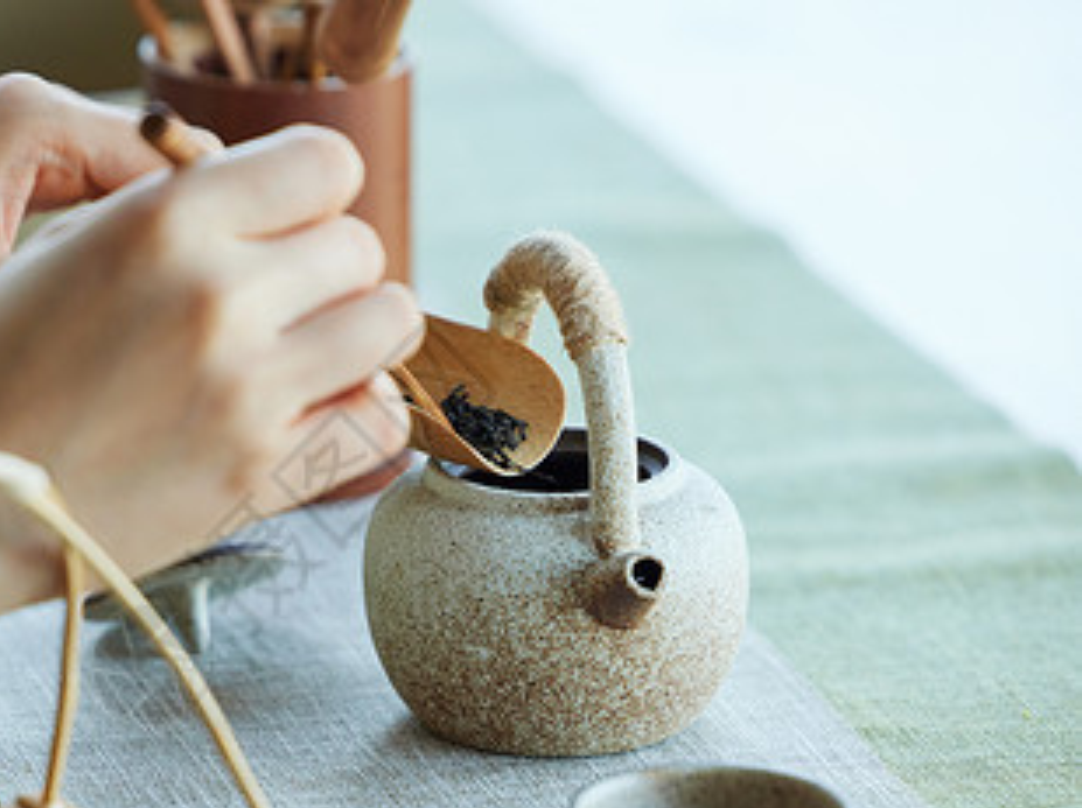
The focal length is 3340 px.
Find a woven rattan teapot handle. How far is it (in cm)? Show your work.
Pixel: (590, 355)
Endpoints: (537, 236), (639, 543)
Size in pixels = sqrt((639 - 537)^2 + (543 - 236)^2) = 324 px
True size: about 8.9 cm
Depth = focal length * true size / size in pixels = 3340 * 8.9 / 324 = 91.7 cm
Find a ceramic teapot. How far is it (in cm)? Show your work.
Pixel: (558, 561)
Endpoints: (544, 753), (583, 246)
Size in pixels = sqrt((583 - 544)^2 + (753 - 246)^2) = 508 px
True size: about 14.2 cm
Depth = focal length * true size / size in pixels = 3340 * 14.2 / 508 = 93.4 cm
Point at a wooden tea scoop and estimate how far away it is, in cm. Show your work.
Pixel: (439, 362)
Endpoints: (141, 120), (548, 449)
Size in pixels = sqrt((548 - 141)^2 + (449 - 120)^2) = 523 px
True size: about 15.1 cm
Depth = focal length * true size / size in pixels = 3340 * 15.1 / 523 = 96.4 cm
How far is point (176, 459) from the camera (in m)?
0.82
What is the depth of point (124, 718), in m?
0.99
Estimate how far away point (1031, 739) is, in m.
0.96
